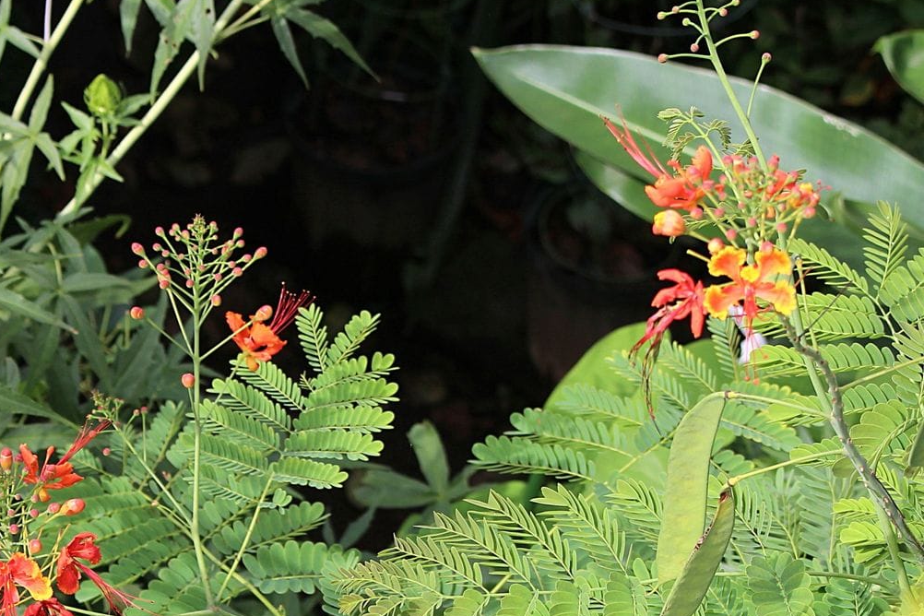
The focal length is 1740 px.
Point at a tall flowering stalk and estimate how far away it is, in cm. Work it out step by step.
Pixel: (194, 302)
Edges: (204, 219), (210, 604)
Span in pixels = sqrt((210 - 204)^2 + (604 - 219)^2) = 385 px
Physical span: about 20.7 cm
Distance = focal length * physical span / span in pixels = 1740 * 20.7 / 385 = 93.6 cm
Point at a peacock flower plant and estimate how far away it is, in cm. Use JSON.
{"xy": [0, 542], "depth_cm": 84.0}
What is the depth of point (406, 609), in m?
0.874
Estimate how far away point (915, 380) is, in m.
0.821
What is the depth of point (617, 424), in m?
1.031
